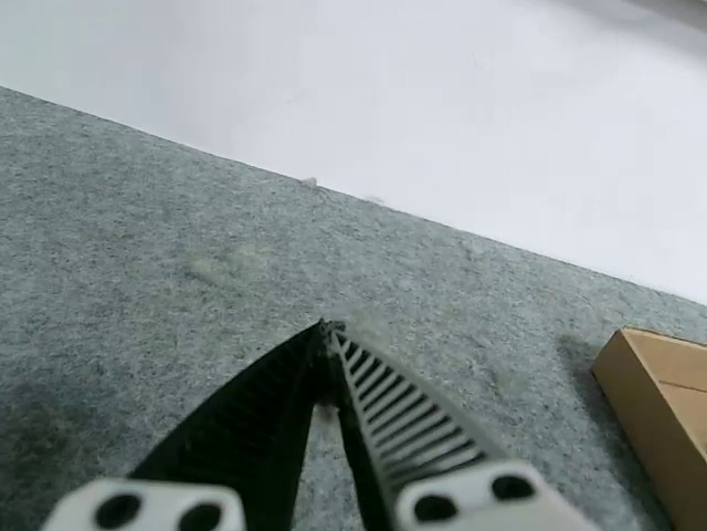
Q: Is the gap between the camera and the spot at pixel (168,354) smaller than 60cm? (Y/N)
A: Y
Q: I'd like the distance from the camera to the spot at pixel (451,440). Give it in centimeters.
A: The depth is 8.8cm.
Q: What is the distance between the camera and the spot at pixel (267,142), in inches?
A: Around 17.3in.
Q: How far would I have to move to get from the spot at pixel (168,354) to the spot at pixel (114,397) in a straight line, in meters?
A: Close to 0.035m.
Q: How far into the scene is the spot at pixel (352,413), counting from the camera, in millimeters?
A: It's 97mm away.
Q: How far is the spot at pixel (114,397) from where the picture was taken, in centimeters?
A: Around 22.9cm.
